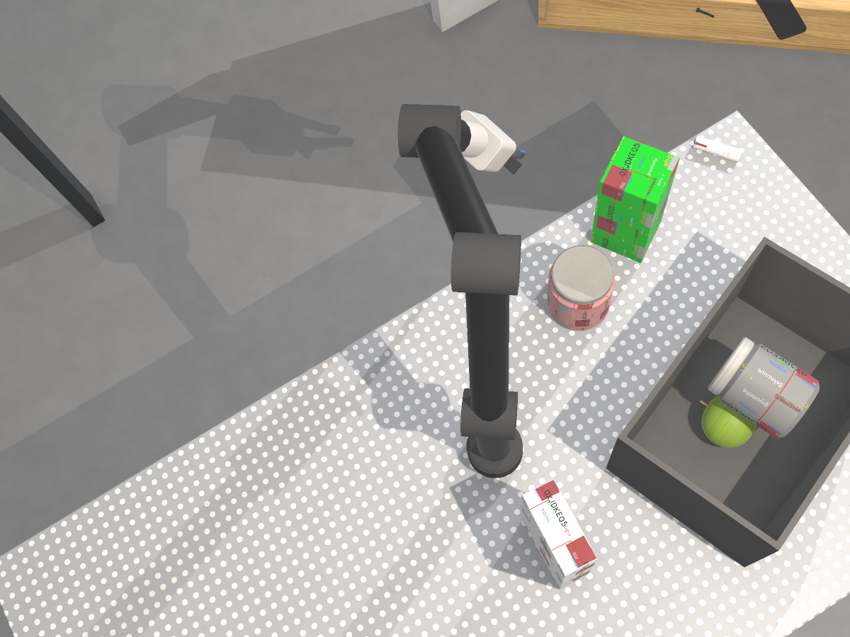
Input: From the camera's viewpoint, is the battery @ (717, 148) closer in than the box @ (557, 534)? True or false?
Output: False.
Input: Find the distance between the jar @ (764, 388) and the camera. [centimetres]
Output: 107.3 centimetres.
Input: Give the depth of the surface at (686, 514) relative to the camera. [centimetres]
Output: 112.0 centimetres.
Input: Less than 160 centimetres between the lens and the surface at (95, 237)? True or false?
Output: False.
Input: Work out how far the surface at (673, 75) is from the camera's viewpoint. [centimetres]
Output: 222.0 centimetres.
